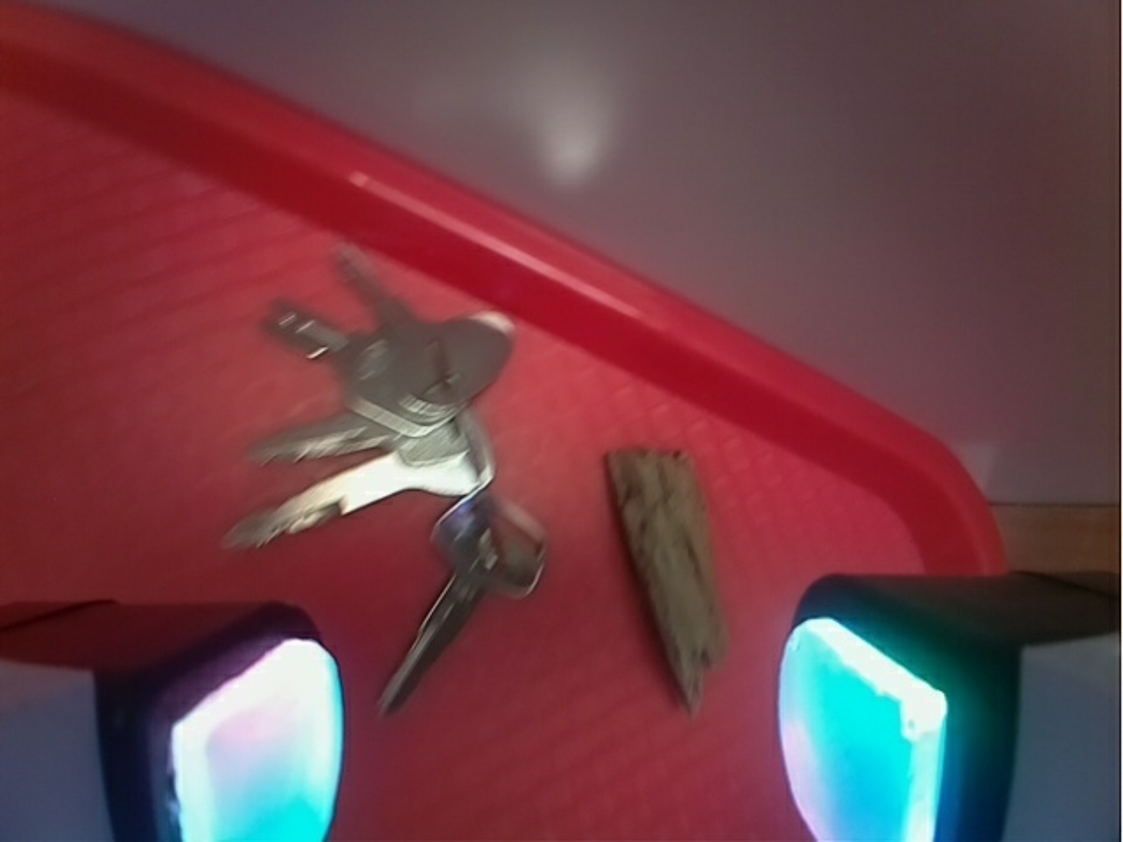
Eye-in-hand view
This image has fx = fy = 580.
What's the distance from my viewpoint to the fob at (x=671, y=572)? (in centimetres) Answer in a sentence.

From the look of it, the fob at (x=671, y=572) is 14.7 centimeters from the camera.

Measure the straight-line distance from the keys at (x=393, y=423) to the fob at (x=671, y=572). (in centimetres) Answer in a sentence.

The Euclidean distance from the keys at (x=393, y=423) to the fob at (x=671, y=572) measures 8.0 centimeters.

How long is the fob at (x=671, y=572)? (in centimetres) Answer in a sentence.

The span of the fob at (x=671, y=572) along its longest direction is 6.2 centimeters.

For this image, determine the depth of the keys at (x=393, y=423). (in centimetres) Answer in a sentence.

From the viewpoint of this photo, the keys at (x=393, y=423) are 14.7 centimeters away.

